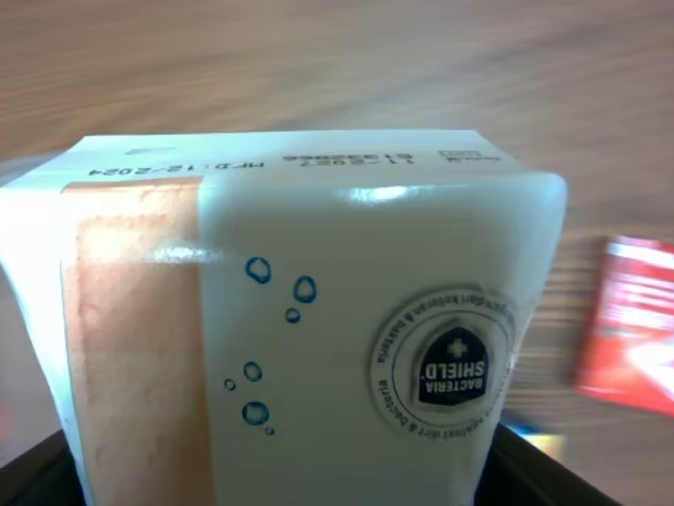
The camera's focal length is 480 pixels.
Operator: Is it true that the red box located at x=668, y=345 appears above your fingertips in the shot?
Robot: Yes.
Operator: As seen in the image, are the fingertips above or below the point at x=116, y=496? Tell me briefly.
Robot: In the image, the fingertips are above the point at x=116, y=496.
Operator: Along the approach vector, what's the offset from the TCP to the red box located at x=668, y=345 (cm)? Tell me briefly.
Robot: Roughly 13.5cm.
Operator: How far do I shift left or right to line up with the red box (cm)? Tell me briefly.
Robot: 20.3cm right.
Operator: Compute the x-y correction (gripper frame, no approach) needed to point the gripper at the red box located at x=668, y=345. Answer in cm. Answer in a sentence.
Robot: You'd move 20.3cm right and 7.1cm down.
